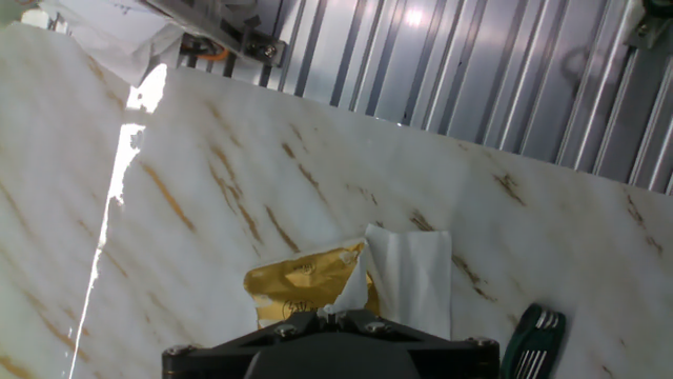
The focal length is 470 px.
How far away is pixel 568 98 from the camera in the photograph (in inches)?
19.30

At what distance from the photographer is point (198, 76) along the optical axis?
0.51 metres

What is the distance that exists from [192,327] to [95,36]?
0.33 metres

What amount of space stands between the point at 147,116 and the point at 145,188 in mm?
79

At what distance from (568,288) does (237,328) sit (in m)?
0.36

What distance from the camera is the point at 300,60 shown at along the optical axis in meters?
0.50

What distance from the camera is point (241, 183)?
0.51 meters

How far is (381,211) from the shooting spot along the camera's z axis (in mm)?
508

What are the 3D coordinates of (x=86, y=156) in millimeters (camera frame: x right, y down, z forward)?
(-276, -32, 521)

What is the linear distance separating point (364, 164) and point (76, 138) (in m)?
0.32

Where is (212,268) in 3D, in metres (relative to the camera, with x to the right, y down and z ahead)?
(-0.139, 0.092, 0.523)

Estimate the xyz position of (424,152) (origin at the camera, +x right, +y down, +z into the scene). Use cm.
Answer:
(8.9, -3.5, 50.0)

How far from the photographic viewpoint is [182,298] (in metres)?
0.53

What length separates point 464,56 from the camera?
1.624ft

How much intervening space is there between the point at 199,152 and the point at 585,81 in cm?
41.0

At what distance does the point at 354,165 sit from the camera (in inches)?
19.89

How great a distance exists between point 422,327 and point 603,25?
36.3 cm

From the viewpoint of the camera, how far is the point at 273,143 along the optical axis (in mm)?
508
